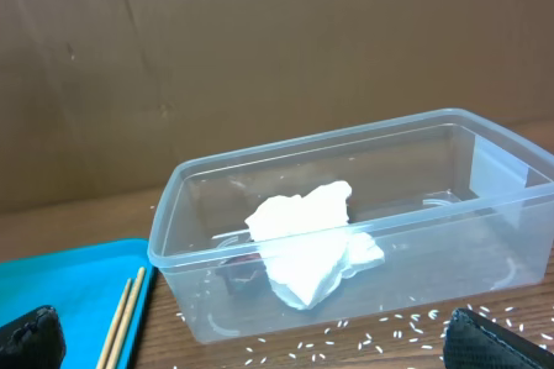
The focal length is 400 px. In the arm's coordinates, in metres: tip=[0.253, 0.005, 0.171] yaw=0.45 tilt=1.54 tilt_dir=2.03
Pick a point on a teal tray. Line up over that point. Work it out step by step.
Teal tray: pixel (73, 280)
Spot straight below the gripper: below the picture
Error right in the picture: about -0.249 m
Error up in the picture: about 0.286 m
Picture right, in the arm's axes = (cos(yaw), sin(yaw)) = (cos(0.45), sin(0.45)) = (0.900, 0.435)
Picture up, in the arm's axes = (-sin(yaw), cos(yaw)) = (-0.435, 0.900)
Move = error right * picture right + error up * picture up = -0.249 * (0.900, 0.435) + 0.286 * (-0.435, 0.900) = (-0.349, 0.149) m
Target = tip + move = (0.253, 0.005) + (-0.349, 0.149) = (-0.096, 0.154) m
Length of the move = sqrt((-0.349)^2 + 0.149^2) = 0.379 m
Lined up before moving (within 0.02 m)? 0.379 >= 0.02, so no
